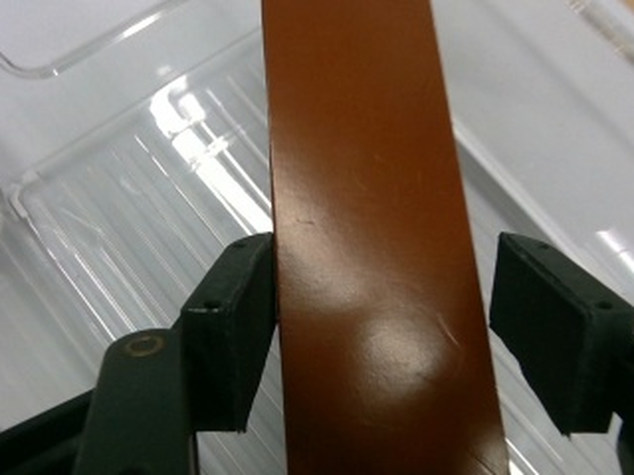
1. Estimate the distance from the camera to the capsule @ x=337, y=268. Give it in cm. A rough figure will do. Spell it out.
Capsule not found
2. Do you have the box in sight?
Yes
